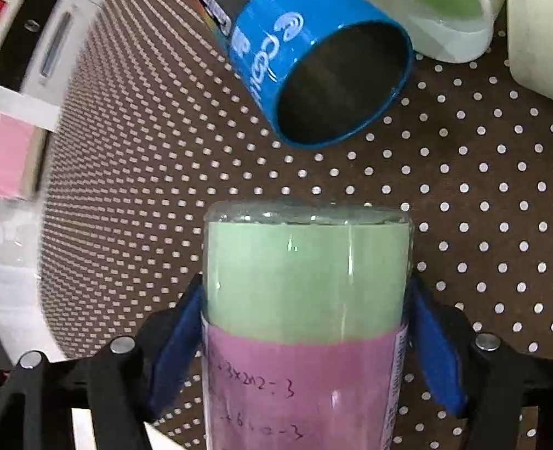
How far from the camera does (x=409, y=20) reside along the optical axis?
13.1cm

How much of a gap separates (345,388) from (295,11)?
0.402ft

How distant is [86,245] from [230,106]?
0.20 m

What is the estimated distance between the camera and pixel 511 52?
8.3 cm

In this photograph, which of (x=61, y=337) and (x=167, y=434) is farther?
(x=61, y=337)

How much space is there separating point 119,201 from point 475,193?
0.26 metres

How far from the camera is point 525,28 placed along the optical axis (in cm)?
7.1

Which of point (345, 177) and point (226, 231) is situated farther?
point (345, 177)

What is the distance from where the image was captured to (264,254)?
8.5 cm

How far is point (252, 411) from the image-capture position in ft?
0.28

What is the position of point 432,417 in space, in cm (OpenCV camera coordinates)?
(6.6, 8.7, 12.1)

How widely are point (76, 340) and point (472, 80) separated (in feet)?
1.26

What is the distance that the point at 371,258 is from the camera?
0.276ft

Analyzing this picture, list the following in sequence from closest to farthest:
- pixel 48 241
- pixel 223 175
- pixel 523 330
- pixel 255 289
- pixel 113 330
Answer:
1. pixel 255 289
2. pixel 523 330
3. pixel 223 175
4. pixel 113 330
5. pixel 48 241

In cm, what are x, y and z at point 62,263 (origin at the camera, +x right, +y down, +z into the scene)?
(-23.6, 4.8, 31.9)

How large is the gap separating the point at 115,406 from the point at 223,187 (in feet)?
0.50

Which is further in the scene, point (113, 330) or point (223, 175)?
point (113, 330)

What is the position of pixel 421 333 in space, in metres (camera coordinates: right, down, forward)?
(0.043, 0.034, 0.092)

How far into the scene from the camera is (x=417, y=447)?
122mm

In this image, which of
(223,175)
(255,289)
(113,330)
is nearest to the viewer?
(255,289)

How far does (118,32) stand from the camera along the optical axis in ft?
1.07

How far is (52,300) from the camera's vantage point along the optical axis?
1.089 ft

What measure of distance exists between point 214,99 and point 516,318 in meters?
0.21
